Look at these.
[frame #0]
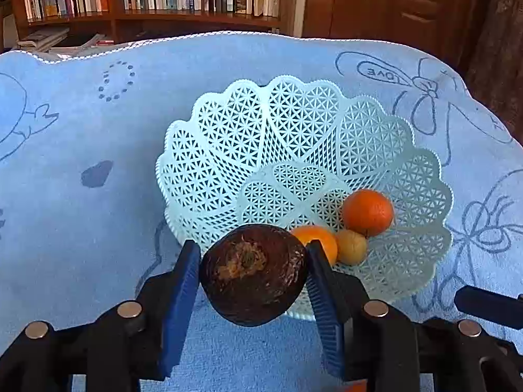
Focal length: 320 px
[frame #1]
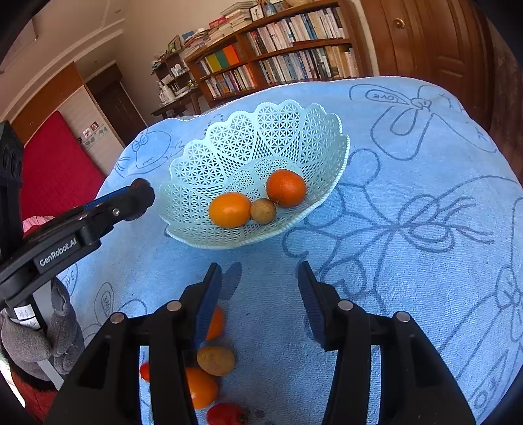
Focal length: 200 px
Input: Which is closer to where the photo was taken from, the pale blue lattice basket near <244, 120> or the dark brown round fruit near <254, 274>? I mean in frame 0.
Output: the dark brown round fruit
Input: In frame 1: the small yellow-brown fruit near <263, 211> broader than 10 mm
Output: yes
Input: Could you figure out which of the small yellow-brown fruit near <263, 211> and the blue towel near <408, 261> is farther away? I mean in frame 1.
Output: the small yellow-brown fruit
